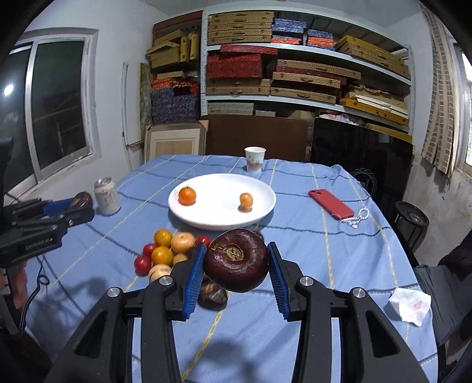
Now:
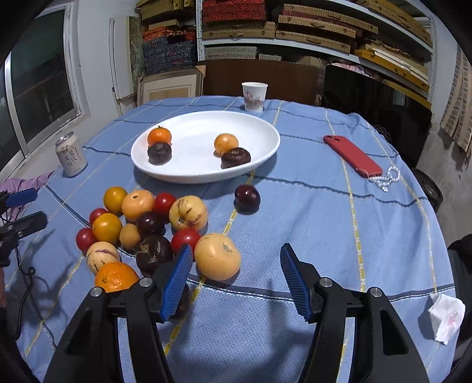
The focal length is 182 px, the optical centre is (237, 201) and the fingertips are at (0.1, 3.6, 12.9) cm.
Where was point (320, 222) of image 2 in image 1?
[303, 252]
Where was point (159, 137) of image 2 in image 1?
[188, 195]
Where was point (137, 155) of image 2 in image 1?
[174, 208]
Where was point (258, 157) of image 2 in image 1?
[261, 213]
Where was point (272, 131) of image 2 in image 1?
[270, 192]
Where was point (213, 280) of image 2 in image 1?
[235, 289]
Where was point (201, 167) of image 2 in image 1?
[221, 218]
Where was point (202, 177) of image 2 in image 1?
[225, 226]
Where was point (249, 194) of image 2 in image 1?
[257, 236]
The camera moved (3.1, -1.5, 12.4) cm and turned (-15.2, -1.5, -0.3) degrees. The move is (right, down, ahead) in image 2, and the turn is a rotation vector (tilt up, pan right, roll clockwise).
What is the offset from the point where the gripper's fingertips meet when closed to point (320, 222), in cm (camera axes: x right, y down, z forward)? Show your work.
Same point in image 1: (303, 252)
Lens distortion: too large to triangulate
Depth ≈ 20.2 cm
Right of the camera ≈ 10.1 cm
Down from the camera ≈ 2.6 cm
Offset = (right, down, depth) - fingertips = (10.1, 2.6, 20.2) - (0.1, 3.6, 12.9) = (10.0, -1.0, 7.3) cm
Between the fingers? no
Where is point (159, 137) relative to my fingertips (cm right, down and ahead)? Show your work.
Same point in image 1: (188, 195)
Lens distortion: too large to triangulate
Depth ≈ 28.4 cm
Right of the camera ≈ -13.7 cm
Down from the camera ≈ -11.1 cm
Offset = (right, down, depth) - fingertips = (-13.7, -11.1, 28.4) - (0.1, 3.6, 12.9) = (-13.8, -14.7, 15.5) cm
Between the fingers? no
